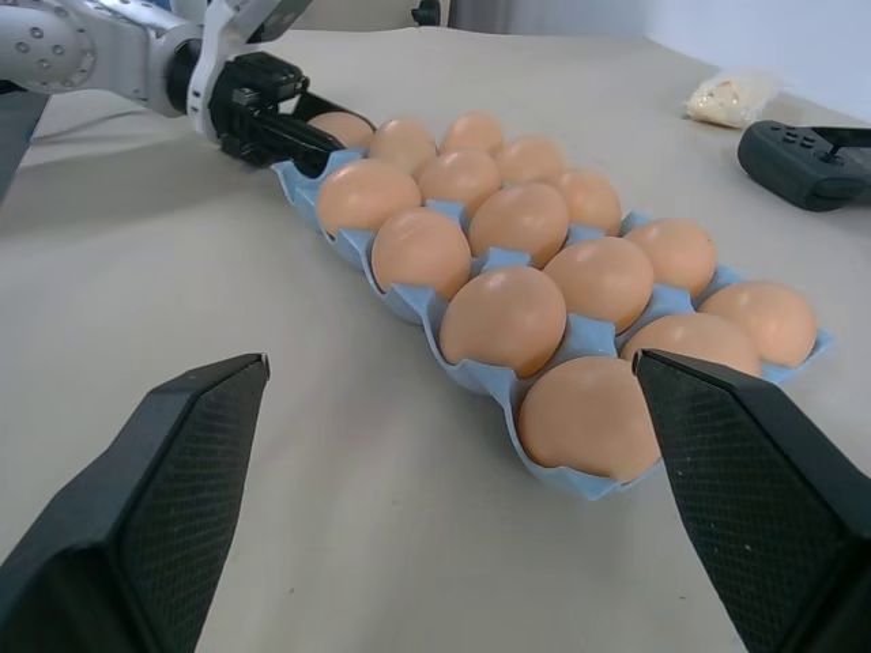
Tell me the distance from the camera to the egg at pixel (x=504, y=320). ~18.5 centimetres
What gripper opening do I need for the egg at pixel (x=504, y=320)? ~4.2 centimetres
